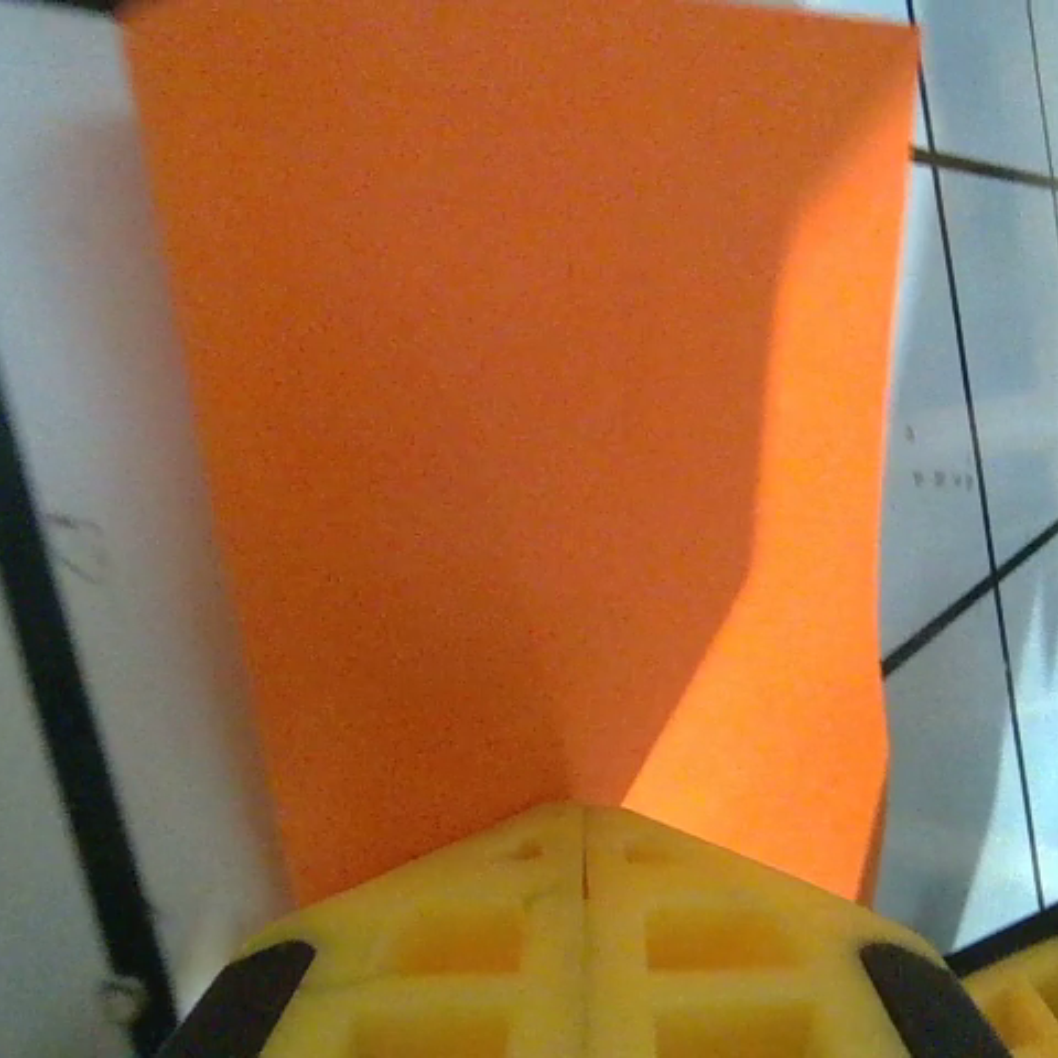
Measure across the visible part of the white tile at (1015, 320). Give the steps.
Physical size ≈ 9.5 cm
Edges: (996, 181), (1044, 526)
Size in pixels = √((1044 − 996)² + (526 − 181)²) = 348 px
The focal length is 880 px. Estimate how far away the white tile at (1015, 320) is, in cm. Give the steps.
Depth = focal length × physical size / size in pixels = 880 × 9.5 / 348 = 24.0 cm
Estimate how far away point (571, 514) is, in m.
0.09
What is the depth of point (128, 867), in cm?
6.9
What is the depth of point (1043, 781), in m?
0.23
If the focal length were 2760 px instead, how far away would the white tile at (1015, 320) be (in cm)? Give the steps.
Depth = focal length × physical size / size in pixels = 2760 × 9.5 / 348 = 75.3 cm
